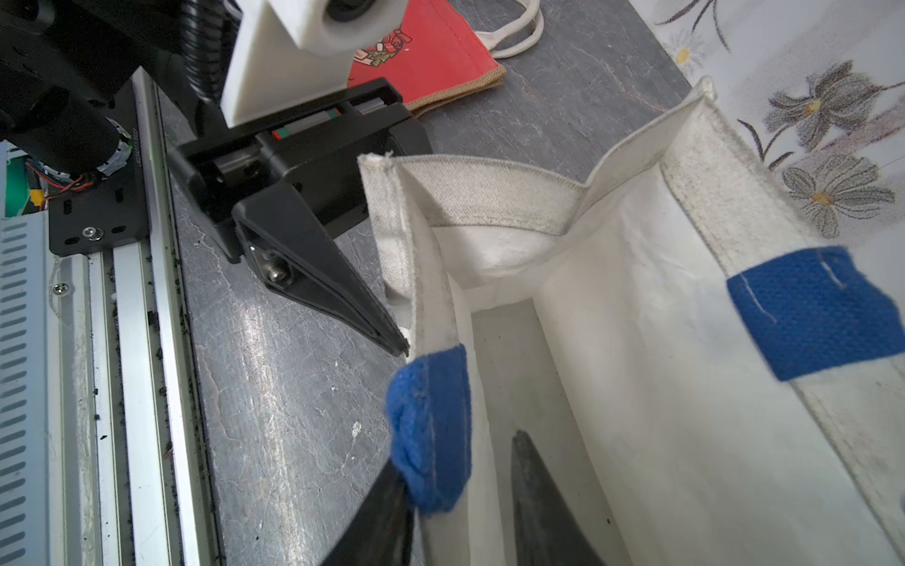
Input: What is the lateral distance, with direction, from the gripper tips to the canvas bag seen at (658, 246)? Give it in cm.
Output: Probably 10.9cm to the right.
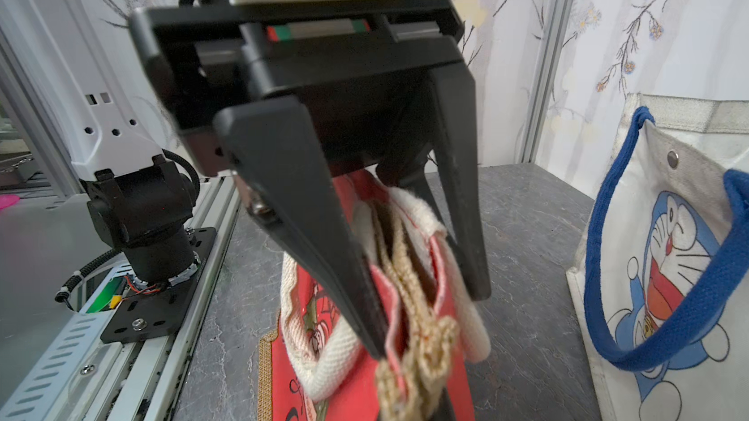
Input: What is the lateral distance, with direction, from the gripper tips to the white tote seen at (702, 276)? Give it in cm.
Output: Probably 15.6cm to the right.
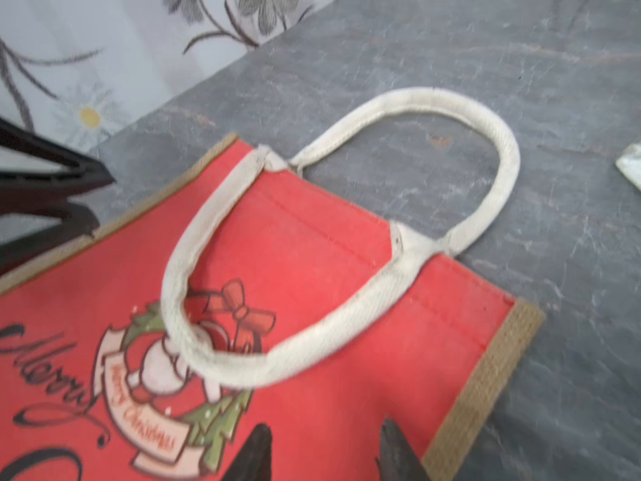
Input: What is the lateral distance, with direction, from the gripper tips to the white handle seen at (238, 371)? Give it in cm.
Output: Probably 4.3cm to the left.
